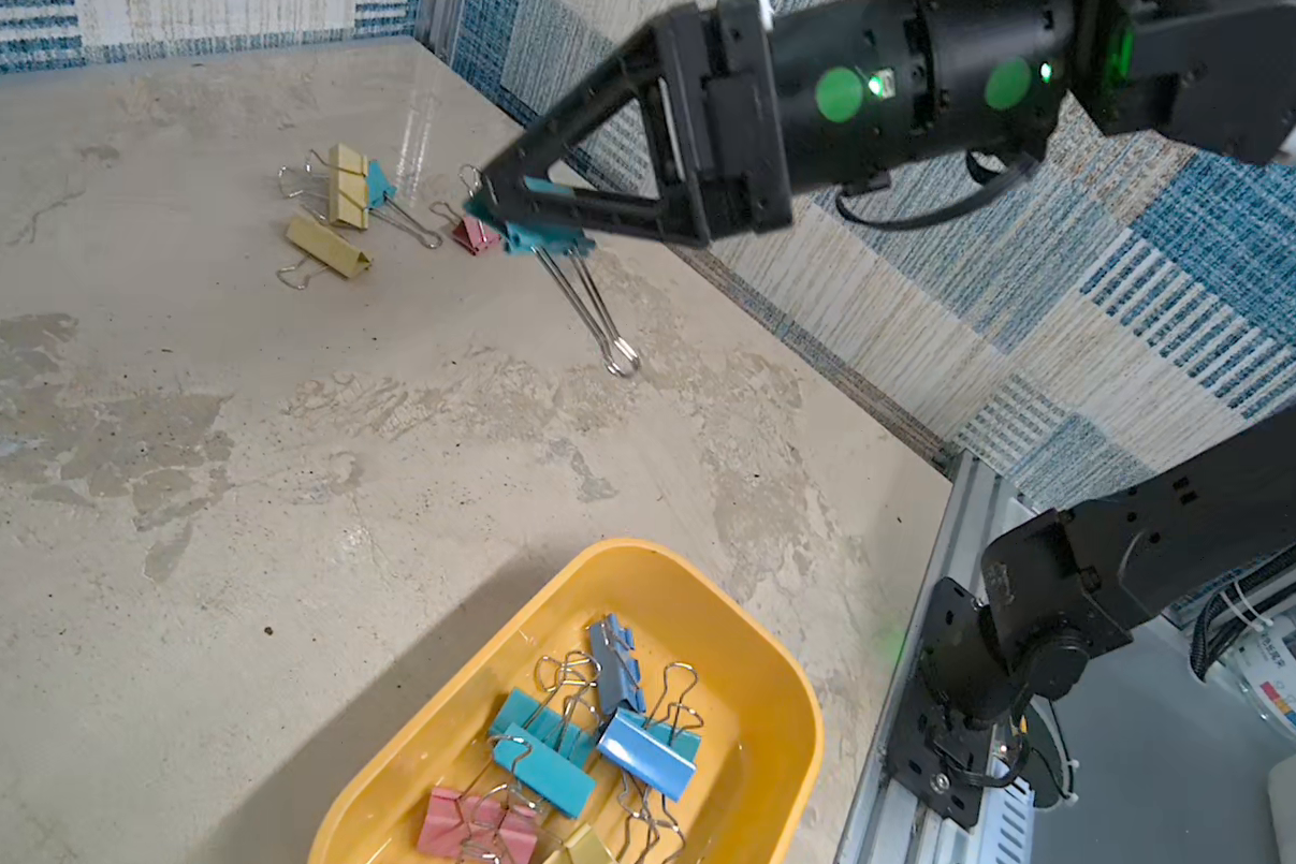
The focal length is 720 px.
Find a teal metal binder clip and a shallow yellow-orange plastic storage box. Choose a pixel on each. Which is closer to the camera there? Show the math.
Teal metal binder clip: pixel (522, 756), depth ≈ 33.9 cm
Shallow yellow-orange plastic storage box: pixel (766, 737), depth ≈ 42.0 cm
Depths: 33.9 < 42.0
Closer to the camera: teal metal binder clip
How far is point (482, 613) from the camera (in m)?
0.411
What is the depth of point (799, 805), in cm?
35.2
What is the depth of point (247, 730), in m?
0.324
